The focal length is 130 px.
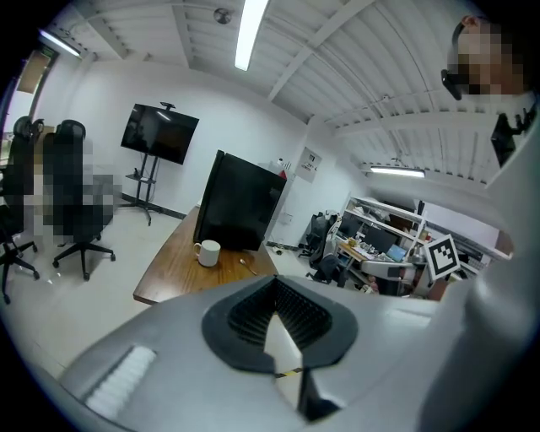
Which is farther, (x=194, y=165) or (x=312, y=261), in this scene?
(x=194, y=165)

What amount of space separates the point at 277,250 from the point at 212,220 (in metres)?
2.059

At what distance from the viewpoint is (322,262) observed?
4.403ft

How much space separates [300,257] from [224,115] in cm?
311.0

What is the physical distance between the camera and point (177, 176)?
179.9cm

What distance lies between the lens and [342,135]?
7.161 ft

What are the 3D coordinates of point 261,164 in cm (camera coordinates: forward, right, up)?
(203.0, -16.6, 82.8)

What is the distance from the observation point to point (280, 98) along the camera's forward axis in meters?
1.975

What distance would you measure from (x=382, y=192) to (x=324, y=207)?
2.386 m

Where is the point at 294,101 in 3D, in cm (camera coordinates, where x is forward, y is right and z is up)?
(196.3, 44.2, 218.5)

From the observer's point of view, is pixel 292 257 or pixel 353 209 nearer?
pixel 292 257

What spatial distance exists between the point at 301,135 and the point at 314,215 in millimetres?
1727

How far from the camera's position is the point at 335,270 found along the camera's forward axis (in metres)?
1.340

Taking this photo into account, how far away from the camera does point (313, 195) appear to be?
264.2 centimetres

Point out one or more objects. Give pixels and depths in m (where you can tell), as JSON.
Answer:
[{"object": "cup", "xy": [207, 251], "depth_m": 0.469}, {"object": "stand", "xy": [143, 181]}]

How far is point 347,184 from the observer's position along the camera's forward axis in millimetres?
3046

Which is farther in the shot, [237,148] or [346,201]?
[346,201]

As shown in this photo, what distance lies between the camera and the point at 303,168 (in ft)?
7.776
